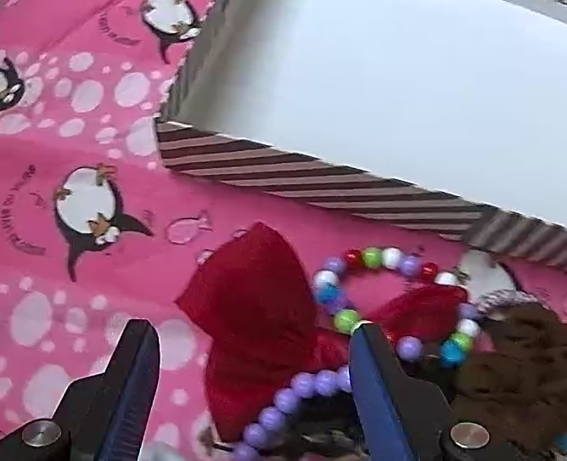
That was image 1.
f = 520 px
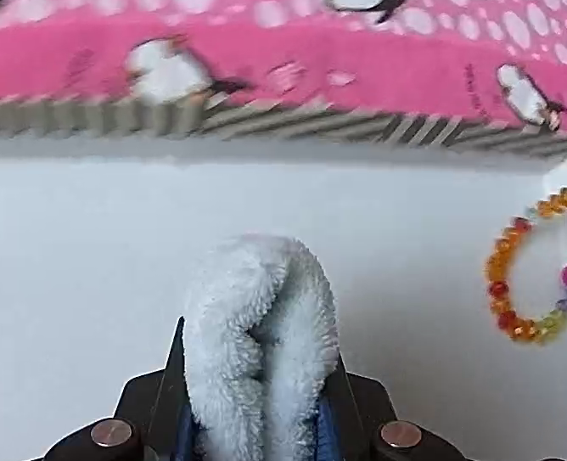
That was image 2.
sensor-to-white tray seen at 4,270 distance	161 mm
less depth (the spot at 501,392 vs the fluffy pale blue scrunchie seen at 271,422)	the fluffy pale blue scrunchie seen at 271,422
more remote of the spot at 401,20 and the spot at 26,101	the spot at 401,20
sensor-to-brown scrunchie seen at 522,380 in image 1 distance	178 mm
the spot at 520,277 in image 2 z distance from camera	218 mm
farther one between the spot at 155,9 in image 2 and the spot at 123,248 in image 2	the spot at 155,9 in image 2
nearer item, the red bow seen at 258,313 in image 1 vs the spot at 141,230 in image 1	the red bow seen at 258,313 in image 1
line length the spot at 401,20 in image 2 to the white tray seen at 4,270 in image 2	221 mm
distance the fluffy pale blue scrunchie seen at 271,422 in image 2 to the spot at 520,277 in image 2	167 mm
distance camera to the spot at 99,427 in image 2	77 mm
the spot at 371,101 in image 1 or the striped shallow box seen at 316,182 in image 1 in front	the striped shallow box seen at 316,182 in image 1
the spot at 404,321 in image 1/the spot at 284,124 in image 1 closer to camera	the spot at 404,321 in image 1
